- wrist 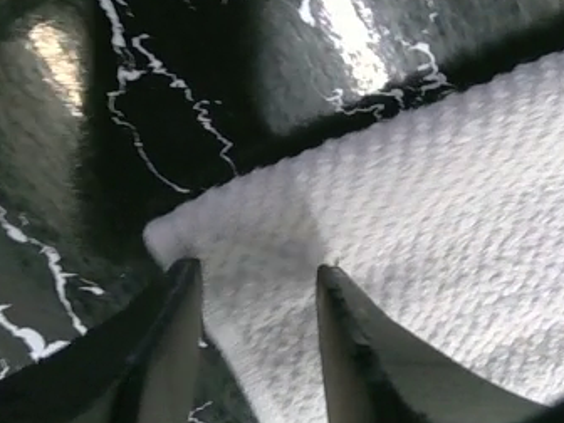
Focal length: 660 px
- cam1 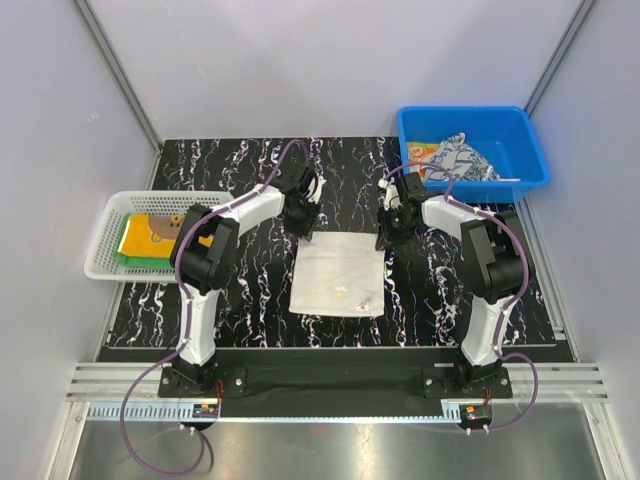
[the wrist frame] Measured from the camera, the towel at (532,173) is 15 cm away.
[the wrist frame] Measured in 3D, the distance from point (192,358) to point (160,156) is 5 cm.
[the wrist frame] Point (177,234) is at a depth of 15 cm.
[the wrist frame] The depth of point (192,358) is 15 cm.
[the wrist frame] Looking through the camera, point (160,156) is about 14 cm away.
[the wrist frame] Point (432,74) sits 14 cm from the camera.
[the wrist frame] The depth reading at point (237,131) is 14 cm.
